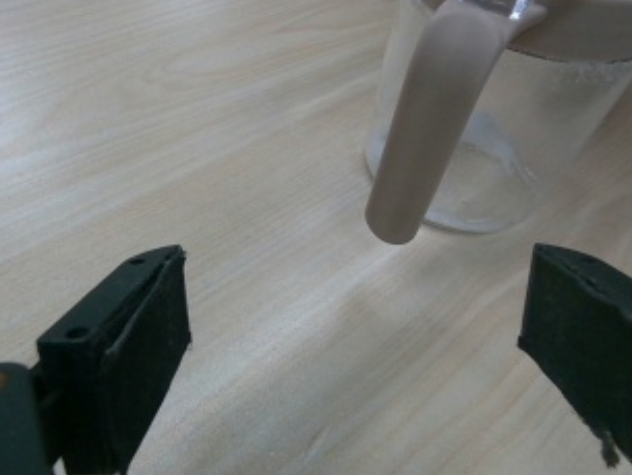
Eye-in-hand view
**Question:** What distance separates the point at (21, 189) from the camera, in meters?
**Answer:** 0.172 meters

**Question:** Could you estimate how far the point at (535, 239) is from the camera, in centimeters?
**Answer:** 18.2 centimeters

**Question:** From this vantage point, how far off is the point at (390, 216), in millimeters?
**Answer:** 132 millimeters

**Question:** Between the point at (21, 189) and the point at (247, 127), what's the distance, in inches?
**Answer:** 3.7 inches

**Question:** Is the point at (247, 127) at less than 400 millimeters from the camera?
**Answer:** yes

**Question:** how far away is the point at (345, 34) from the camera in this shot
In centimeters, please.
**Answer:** 26.8 centimeters

